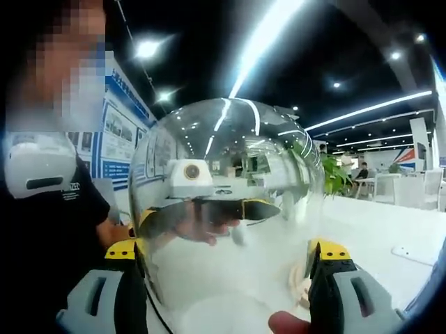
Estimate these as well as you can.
How much distance lies between pixel (317, 132) and the plant at pixel (334, 174), point to point? Roughly is fine. Reply in plain English.
The distance is about 5.1 metres.

How far off is the plant at pixel (334, 174) from whoever took this picture? Roughly is fine. Reply in plain English.
I'd say 0.4 metres.

Between pixel (159, 114) and pixel (277, 75), how far is it? Roughly is fine. Reply in plain English.
I'd say 3.3 metres.

Work out how far pixel (120, 89) is from the camera's viewpoint. Roughly is fine. Reply in plain English.
About 1.5 metres from the camera.

how far away is pixel (337, 109) from the camera in this shot
Roughly is fine. Reply in plain English.
It's roughly 2.9 metres from the lens.

Quick check: how far is pixel (229, 50) from pixel (120, 89)? Roughly is fine. Reply in plain English.
Roughly 1.8 metres.

Which one is less deep in the scene, pixel (229, 50) or pixel (317, 132)? Reply in plain English.
It looks like pixel (229, 50) is nearer.

Straight-line distance, pixel (337, 109) to pixel (172, 58)? Roughly is fine. Reply in plain English.
approx 4.0 metres

